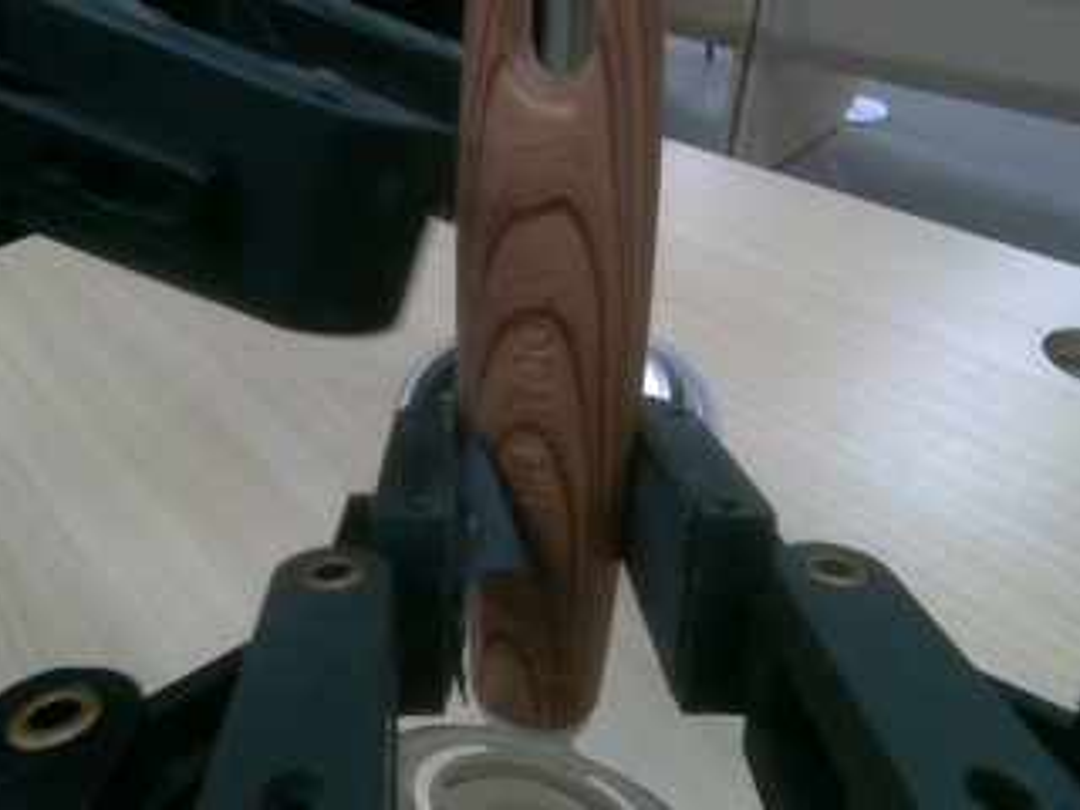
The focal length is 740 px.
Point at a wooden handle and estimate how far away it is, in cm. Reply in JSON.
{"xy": [558, 177], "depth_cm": 7.9}
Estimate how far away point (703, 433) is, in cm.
9.2
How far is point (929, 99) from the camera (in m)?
2.384
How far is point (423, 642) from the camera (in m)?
0.078
